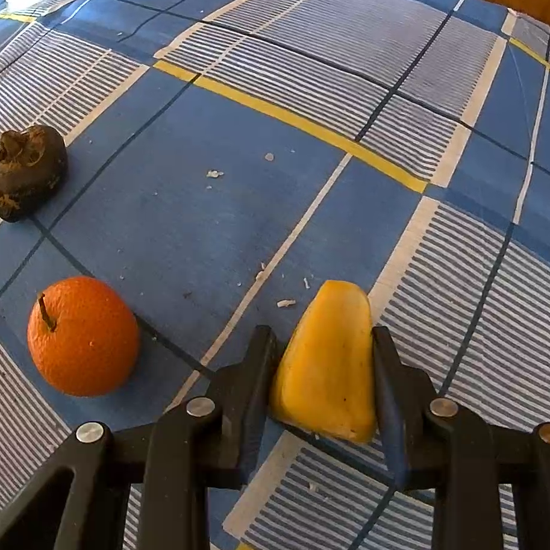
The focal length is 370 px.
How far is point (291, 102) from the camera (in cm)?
17.1
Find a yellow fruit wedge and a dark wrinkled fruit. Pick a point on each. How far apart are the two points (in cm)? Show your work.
Yellow fruit wedge: at (321, 390), depth ≈ 9.0 cm
Dark wrinkled fruit: at (26, 169), depth ≈ 12.5 cm
Difference across the image ≈ 14.8 cm
Depth difference = 12.5 - 9.0 = 3.5 cm
Distance = sqrt(difference across the image^2 + depth difference^2) = sqrt(14.8^2 + 3.5^2) = 15.2 cm
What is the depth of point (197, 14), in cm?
20.8
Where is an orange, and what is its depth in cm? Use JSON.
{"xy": [84, 332], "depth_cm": 8.9}
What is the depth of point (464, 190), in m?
0.152
